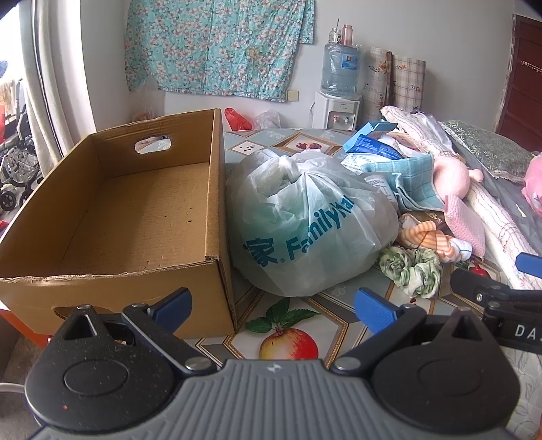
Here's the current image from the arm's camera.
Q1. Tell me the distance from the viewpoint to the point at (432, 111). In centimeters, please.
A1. I'd say 175.6 centimeters.

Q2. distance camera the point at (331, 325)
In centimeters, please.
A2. About 22.6 centimeters.

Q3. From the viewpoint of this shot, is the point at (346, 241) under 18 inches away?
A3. yes

